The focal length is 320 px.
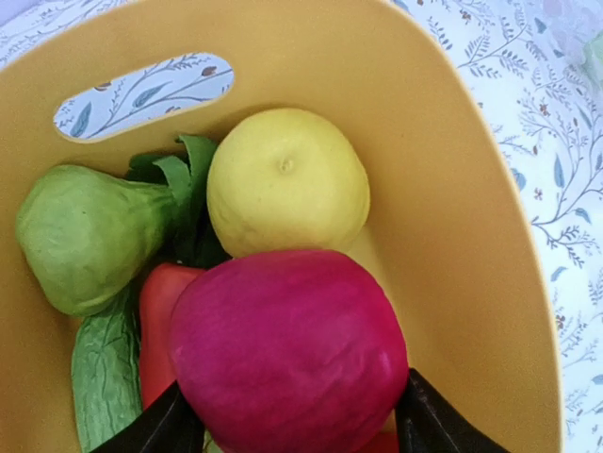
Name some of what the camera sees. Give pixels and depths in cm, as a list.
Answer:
- yellow round fruit (287, 180): 11.6 cm
- magenta-red fruit (287, 350): 6.9 cm

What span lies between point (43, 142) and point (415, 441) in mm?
183

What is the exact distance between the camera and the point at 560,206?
0.661 feet

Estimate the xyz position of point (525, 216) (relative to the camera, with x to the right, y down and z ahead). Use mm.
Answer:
(59, -2, 70)

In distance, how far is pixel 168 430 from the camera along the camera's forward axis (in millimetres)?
63

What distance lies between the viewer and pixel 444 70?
0.080 meters

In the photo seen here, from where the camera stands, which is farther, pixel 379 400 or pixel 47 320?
pixel 47 320

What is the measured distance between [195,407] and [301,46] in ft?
0.399

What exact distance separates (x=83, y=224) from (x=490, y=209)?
0.467 feet

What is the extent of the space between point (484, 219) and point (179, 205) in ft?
0.389

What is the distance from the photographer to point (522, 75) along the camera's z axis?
0.222 meters

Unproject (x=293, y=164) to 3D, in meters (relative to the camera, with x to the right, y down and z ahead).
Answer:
(-0.002, -0.021, 0.117)

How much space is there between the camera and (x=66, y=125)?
0.372 ft

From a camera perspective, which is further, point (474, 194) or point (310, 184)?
point (310, 184)

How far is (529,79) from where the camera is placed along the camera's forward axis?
223 mm

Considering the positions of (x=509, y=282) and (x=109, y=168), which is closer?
(x=509, y=282)

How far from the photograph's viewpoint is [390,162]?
126 millimetres

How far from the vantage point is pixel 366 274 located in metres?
0.088
